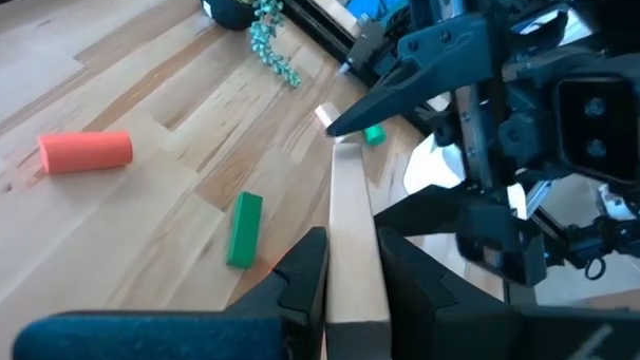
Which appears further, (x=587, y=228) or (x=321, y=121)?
(x=587, y=228)

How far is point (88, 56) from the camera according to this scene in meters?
0.343

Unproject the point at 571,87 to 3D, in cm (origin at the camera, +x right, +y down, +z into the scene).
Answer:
(11.5, -4.2, 15.5)

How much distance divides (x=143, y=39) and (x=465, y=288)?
44.0 cm

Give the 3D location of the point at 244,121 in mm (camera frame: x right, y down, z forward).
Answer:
(-92, -71, 421)

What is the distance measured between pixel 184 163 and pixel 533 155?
0.302 m

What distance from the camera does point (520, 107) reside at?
17.2cm

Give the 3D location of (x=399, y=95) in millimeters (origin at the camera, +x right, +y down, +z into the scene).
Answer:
(38, -40, 162)

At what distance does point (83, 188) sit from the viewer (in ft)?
0.931

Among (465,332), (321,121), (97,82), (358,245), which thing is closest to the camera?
(465,332)

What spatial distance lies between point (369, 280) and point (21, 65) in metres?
0.373

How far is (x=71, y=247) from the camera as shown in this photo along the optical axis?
25.9cm

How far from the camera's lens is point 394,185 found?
533 millimetres

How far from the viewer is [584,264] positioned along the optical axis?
0.762 metres

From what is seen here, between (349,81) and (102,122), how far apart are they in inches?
15.71

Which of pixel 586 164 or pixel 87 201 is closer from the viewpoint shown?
pixel 586 164

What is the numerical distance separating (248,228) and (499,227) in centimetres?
23.0

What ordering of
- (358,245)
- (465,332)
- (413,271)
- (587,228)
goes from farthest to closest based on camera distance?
1. (587,228)
2. (358,245)
3. (413,271)
4. (465,332)

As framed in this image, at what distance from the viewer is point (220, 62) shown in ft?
1.458

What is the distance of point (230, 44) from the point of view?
0.473 meters

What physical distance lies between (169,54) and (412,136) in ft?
1.398

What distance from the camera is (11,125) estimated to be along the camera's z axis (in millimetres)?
276

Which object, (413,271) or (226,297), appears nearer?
(413,271)
